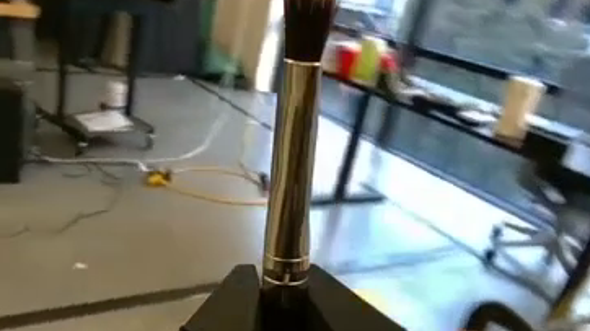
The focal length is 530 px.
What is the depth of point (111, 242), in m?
2.294
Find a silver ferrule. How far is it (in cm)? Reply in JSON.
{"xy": [286, 264], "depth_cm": 8.9}
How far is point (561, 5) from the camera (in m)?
3.306
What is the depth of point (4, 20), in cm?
261.0
